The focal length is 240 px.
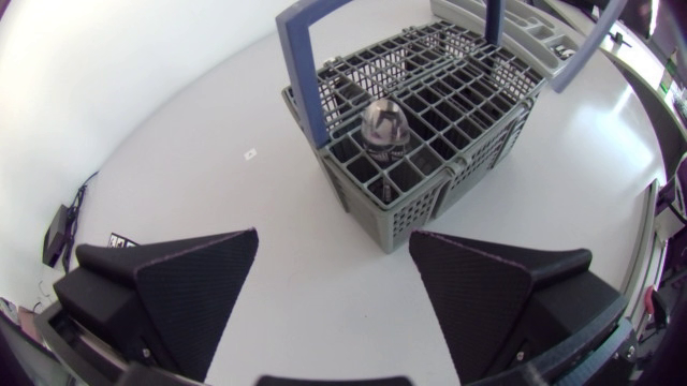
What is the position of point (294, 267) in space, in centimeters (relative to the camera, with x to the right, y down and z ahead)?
(-4.1, 9.7, 24.0)

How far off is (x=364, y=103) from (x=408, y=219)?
0.091 m

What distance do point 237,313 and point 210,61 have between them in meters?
0.589

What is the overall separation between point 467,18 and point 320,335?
592 mm

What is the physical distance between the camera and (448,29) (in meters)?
0.216

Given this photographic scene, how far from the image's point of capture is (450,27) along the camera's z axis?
215 mm

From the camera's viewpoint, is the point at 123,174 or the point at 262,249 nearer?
the point at 262,249

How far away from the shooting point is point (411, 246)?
0.104 m

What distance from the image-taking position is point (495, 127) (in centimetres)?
14.5

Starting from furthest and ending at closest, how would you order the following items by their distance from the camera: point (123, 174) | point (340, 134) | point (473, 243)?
point (123, 174)
point (340, 134)
point (473, 243)

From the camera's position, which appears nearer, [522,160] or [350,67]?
[350,67]

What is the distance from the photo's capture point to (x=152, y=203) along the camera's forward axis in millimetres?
339

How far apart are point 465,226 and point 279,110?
312mm

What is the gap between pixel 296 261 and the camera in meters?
0.243

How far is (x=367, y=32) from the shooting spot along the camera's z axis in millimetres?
458

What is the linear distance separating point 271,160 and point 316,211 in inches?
4.11

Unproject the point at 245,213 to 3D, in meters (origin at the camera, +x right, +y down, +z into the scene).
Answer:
(-0.110, 0.049, 0.287)

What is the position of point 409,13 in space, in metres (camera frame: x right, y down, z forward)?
(0.189, -0.402, 0.487)

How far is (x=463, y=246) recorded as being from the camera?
0.066m

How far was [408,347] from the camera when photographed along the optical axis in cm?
17.4

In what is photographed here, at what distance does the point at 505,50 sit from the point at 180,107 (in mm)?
614

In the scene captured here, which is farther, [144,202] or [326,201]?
[144,202]

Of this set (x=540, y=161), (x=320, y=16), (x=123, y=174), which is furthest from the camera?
(x=123, y=174)
